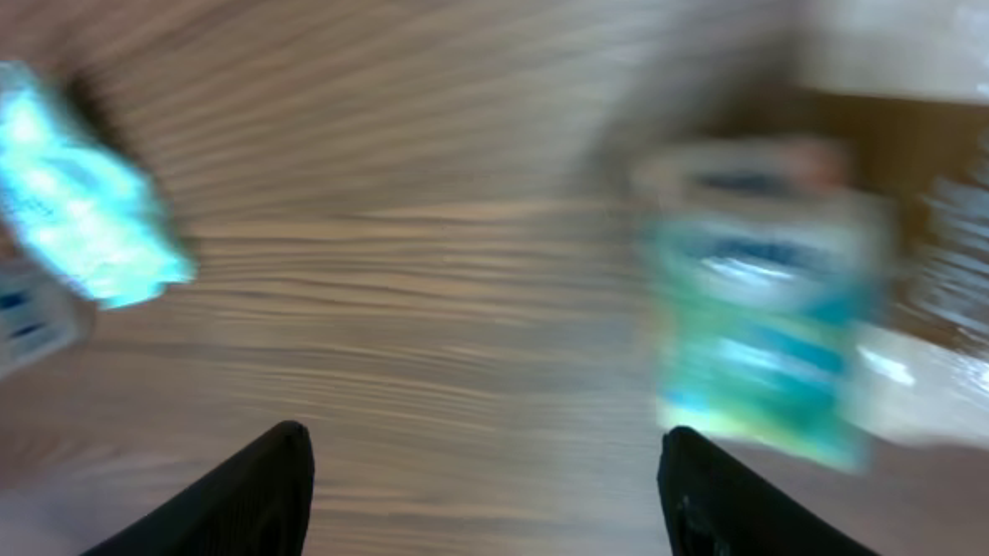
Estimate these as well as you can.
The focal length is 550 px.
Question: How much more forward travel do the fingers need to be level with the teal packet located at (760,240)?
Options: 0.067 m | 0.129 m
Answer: 0.067 m

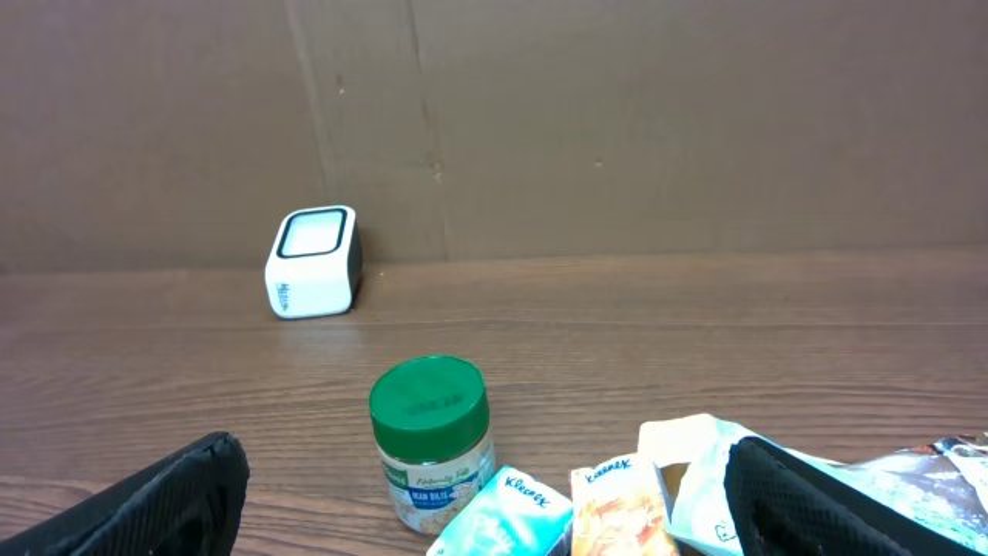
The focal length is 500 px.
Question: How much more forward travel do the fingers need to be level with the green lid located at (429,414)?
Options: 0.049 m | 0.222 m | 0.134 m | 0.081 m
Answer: 0.134 m

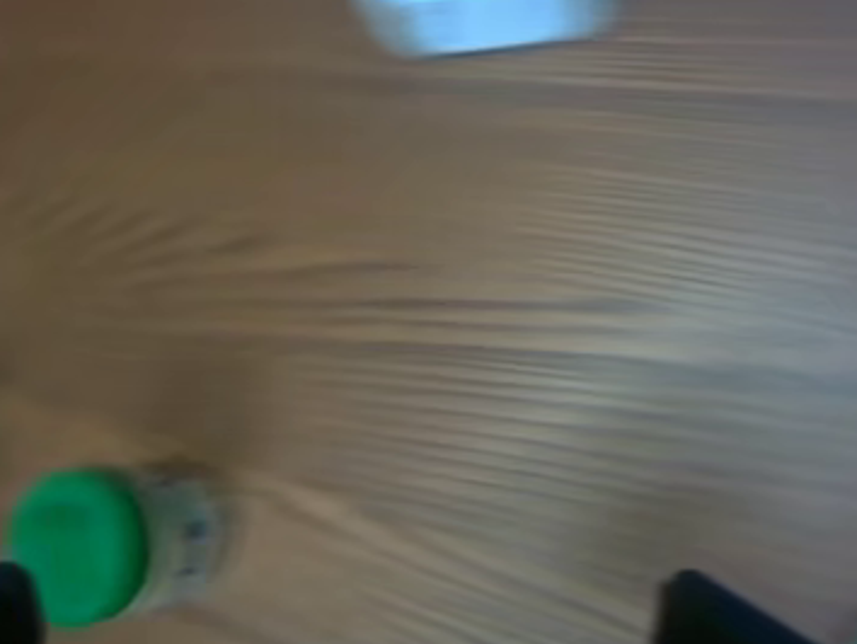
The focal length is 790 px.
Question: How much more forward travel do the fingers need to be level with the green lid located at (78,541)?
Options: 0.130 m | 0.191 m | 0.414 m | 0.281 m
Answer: 0.191 m

